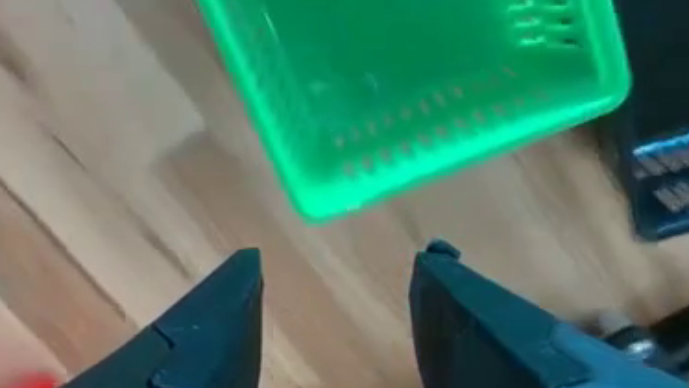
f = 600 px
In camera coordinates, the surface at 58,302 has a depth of twenty-seven centimetres.
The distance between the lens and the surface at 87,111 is twenty-four centimetres.
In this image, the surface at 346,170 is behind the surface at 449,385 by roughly twelve centimetres.
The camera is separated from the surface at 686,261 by thirty centimetres.
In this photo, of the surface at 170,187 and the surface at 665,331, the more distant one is the surface at 665,331.
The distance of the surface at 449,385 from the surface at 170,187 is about nineteen centimetres.
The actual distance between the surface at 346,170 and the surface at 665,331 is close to nineteen centimetres.
